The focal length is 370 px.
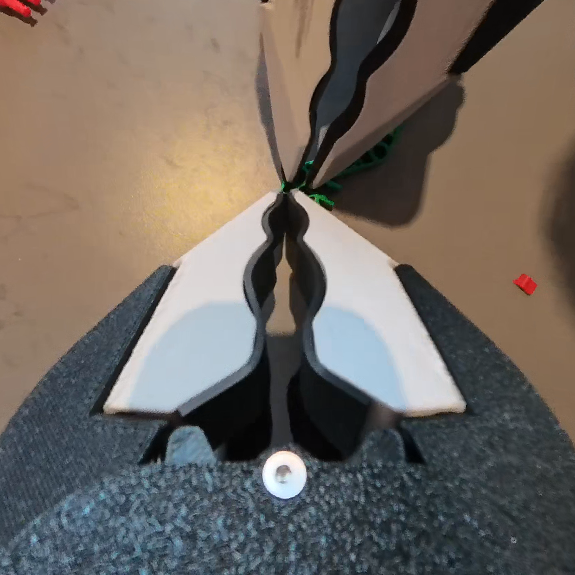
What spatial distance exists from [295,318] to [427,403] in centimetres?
9.5

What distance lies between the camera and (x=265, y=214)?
0.115m

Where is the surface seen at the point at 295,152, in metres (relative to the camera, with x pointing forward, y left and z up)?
(0.130, -0.003, 0.050)

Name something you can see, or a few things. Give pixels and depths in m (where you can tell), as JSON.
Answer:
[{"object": "small green plastic connector", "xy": [324, 199]}, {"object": "tan table", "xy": [88, 152], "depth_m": 0.146}]

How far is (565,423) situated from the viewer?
0.579ft

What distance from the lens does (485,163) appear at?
169mm

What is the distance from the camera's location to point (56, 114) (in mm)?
144

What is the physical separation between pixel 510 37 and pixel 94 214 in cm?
21.3

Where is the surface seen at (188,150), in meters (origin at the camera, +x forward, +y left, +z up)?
(0.151, 0.042, 0.059)

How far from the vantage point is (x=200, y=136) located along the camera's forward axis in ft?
0.499

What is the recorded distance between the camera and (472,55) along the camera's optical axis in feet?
0.336

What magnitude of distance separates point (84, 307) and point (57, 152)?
0.063 meters

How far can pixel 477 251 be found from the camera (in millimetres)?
170

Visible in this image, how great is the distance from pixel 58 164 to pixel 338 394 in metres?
0.143

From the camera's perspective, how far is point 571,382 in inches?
6.95
